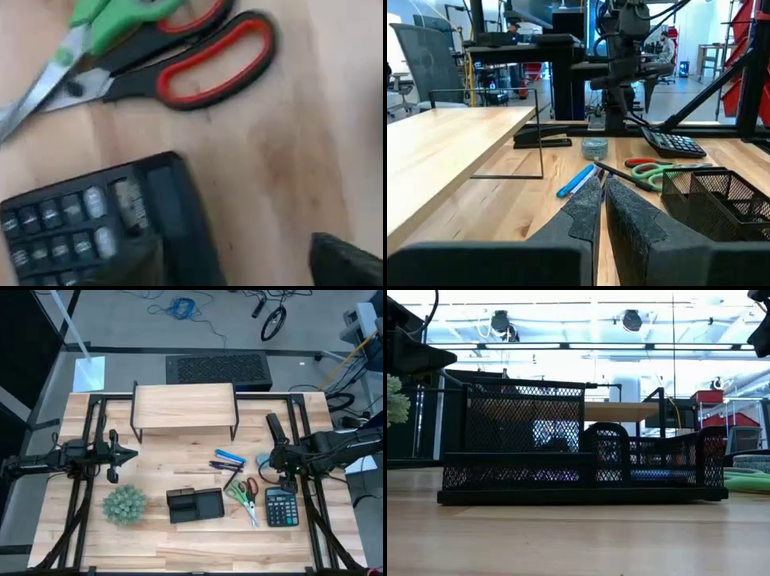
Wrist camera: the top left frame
(1) how much to nudge the hand left or right for the red-handled scissors at (210, 64)
Solution: Left by 0.5 cm
(2) pointing line of jaws within 5 cm of the green-handled scissors at (120, 14)
Solution: Nope
(3) what is distance of the green-handled scissors at (120, 14) to the camera
Solution: 18.8 cm
(4) Forward gap along the gripper's pointing direction between gripper tips and the red-handled scissors at (210, 64)?
Solution: 11.0 cm
